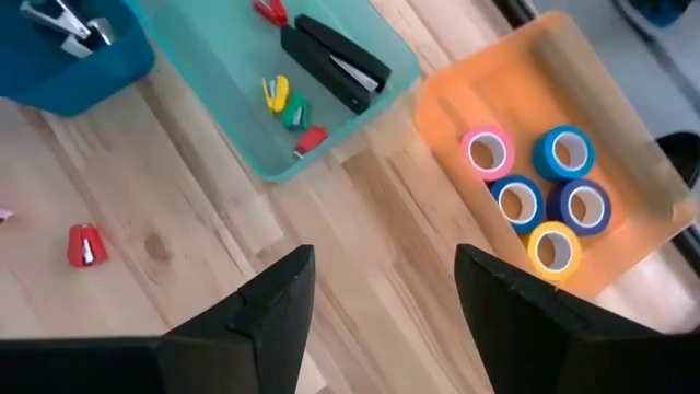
Operator: Left or right: which direction should I push the orange tray at (613,99) to widen its gap from the photo's centre line?
Robot: Right
Operator: Scanning sideways across the image, starting from which edge, left or right, would the orange tray at (613,99) turn up later?
Robot: Left
